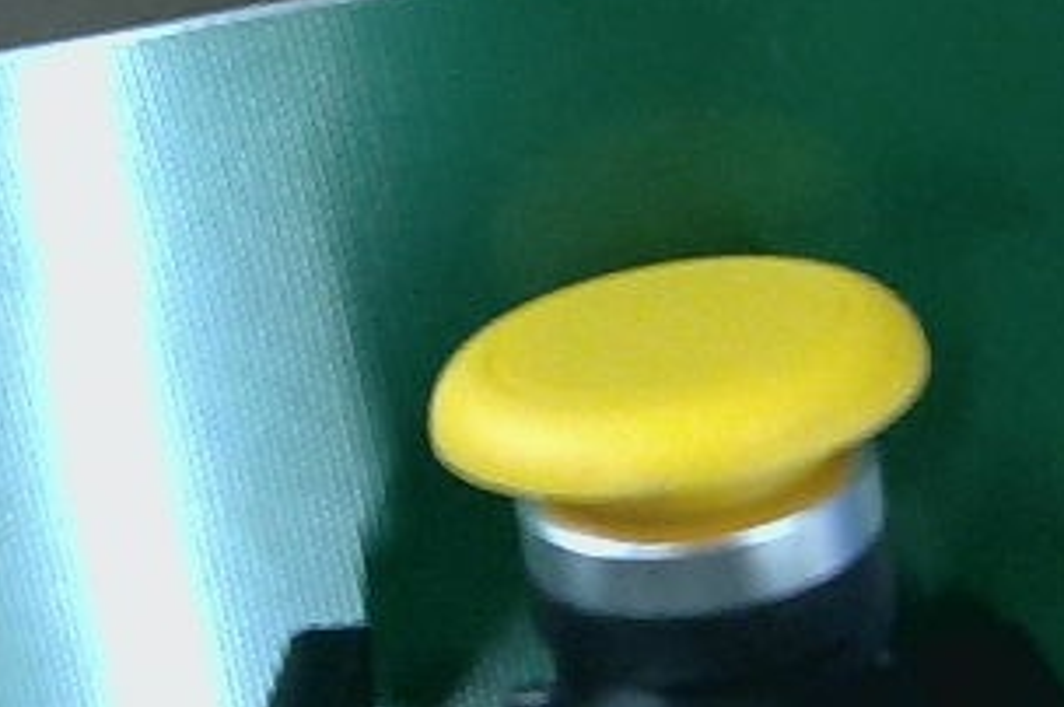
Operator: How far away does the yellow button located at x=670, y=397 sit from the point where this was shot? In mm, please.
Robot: 121
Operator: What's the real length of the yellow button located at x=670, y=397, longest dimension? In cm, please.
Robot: 4.0
